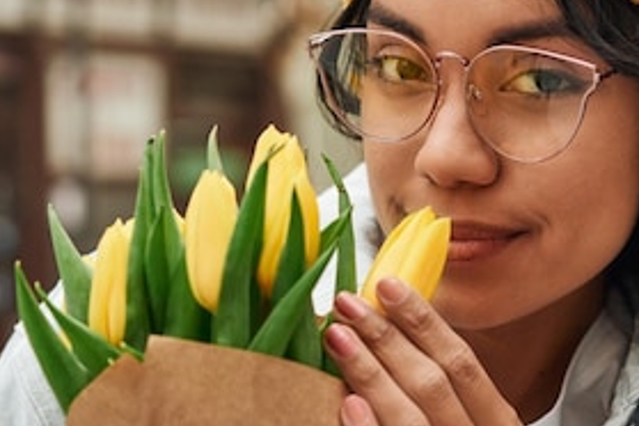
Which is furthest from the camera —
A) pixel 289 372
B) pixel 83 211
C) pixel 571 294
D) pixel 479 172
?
pixel 83 211

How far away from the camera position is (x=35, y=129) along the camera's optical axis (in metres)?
13.9

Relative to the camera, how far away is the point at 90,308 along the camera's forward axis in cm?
116

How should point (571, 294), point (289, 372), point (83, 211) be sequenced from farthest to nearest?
1. point (83, 211)
2. point (571, 294)
3. point (289, 372)

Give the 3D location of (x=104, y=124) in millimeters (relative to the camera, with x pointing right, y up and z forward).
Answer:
(-2130, 877, 14541)

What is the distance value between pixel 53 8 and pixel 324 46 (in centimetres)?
1274

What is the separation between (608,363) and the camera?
1.66 meters

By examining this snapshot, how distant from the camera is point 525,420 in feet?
5.51

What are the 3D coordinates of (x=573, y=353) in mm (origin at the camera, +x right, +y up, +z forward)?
(300, -166, 1695)

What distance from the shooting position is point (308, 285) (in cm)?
110

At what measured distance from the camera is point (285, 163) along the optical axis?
3.88 feet

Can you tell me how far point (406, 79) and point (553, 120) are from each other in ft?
0.50

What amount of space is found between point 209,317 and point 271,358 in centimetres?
8

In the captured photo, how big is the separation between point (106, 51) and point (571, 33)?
44.0 ft

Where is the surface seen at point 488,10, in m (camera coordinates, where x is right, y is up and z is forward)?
(0.17, 0.20, 1.41)

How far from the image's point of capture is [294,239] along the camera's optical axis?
1.15m

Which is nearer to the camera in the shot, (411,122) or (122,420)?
(122,420)

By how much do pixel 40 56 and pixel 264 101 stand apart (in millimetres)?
3110

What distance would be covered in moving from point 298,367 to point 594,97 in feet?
1.76

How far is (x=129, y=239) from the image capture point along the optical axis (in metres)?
1.17

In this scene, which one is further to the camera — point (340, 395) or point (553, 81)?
point (553, 81)

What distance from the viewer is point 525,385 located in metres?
1.67

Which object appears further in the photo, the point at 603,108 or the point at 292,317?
the point at 603,108
